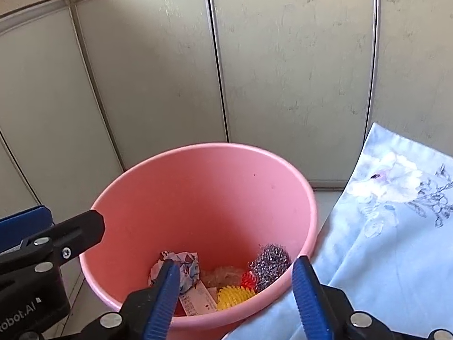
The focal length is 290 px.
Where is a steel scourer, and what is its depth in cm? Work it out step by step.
Pixel: (270, 258)
Edges: (254, 279), (284, 249)
Span in the image = √((284 - 254)² + (279 - 249)²) = 42 px
Physical span ≈ 5.3 cm
Depth = focal length × physical span / span in the image = 290 × 5.3 / 42 = 36.6 cm
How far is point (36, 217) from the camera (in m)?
0.155
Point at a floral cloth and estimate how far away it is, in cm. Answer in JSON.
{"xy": [447, 256], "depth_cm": 20.2}
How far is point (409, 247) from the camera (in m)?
0.215
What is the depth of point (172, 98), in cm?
76.9
